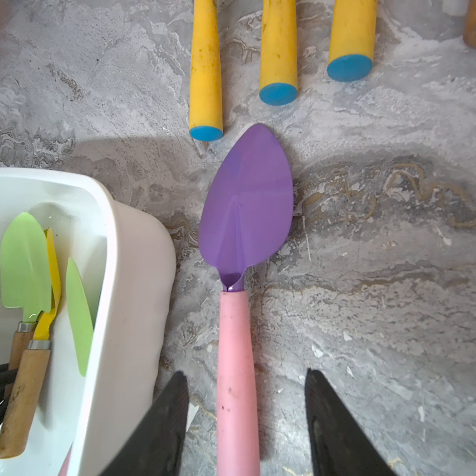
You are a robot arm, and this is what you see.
Your fingertips get to the pink handle at x=237, y=427 if you move the hand 1 cm to the left, 7 cm down and 3 cm forward.
According to the wrist camera, the white storage box at x=118, y=242 sits relative to the claw's center line at 2 cm up.
Along the tool axis, the white storage box at x=118, y=242 sits beyond the tool tip by 6 cm.
Relative to the end effector, the white storage box at x=118, y=242 falls on the left.
